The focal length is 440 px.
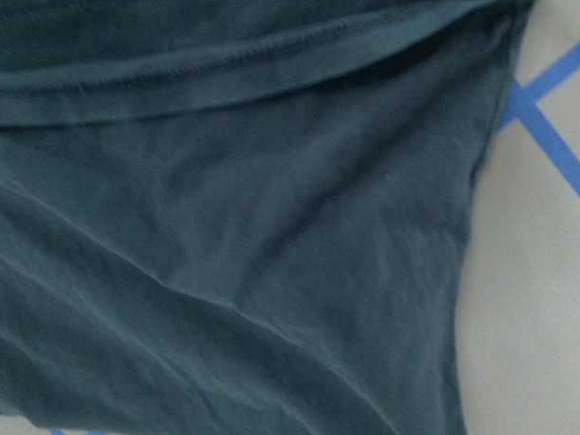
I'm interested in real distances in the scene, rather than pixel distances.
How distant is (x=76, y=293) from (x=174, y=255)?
8.4 centimetres

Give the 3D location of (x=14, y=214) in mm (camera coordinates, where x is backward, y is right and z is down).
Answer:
(-290, -183, -2)

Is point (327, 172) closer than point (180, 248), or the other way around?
point (327, 172)

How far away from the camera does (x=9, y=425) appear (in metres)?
0.339

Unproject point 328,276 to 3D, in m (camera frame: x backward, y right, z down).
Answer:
(-0.236, 0.021, 0.032)

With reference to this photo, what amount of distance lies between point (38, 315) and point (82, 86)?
6.67 inches

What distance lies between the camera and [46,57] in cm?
25.1

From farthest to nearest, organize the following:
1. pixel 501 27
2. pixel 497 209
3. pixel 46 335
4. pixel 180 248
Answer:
1. pixel 46 335
2. pixel 180 248
3. pixel 497 209
4. pixel 501 27

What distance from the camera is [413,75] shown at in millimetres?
217

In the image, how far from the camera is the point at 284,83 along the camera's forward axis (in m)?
0.225

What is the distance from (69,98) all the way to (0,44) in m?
0.055

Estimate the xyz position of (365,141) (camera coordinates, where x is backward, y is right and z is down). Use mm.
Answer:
(-225, 39, -39)

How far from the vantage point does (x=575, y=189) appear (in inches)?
8.70

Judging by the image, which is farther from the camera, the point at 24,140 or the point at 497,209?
the point at 24,140

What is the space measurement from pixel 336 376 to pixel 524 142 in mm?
165

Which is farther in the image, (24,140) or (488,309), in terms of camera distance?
(24,140)

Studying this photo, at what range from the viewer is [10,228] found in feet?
0.952

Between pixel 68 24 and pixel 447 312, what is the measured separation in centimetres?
26.8

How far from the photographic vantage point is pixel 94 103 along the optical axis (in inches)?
9.90

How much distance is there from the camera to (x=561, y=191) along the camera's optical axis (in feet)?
0.732

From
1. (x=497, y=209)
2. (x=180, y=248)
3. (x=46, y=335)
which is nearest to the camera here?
(x=497, y=209)

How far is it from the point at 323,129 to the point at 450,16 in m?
0.080

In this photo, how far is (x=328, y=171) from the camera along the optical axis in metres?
0.228
